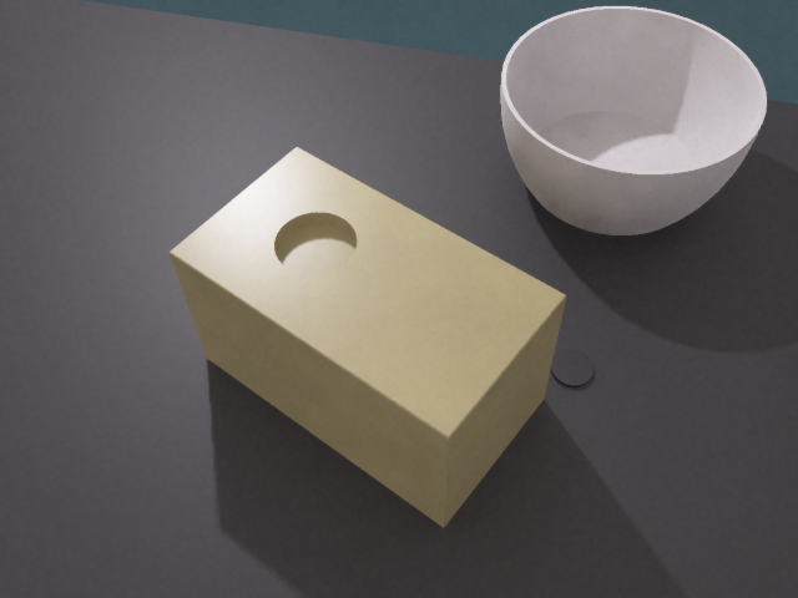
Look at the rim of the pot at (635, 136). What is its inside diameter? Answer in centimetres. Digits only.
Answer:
12.7
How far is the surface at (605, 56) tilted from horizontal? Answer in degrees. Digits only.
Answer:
76
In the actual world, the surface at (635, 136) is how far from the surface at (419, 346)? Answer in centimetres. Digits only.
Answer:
24.6
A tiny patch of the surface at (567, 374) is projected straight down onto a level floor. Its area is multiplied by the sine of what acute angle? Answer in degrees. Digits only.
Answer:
90
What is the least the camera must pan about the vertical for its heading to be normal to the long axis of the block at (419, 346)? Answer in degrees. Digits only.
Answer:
38
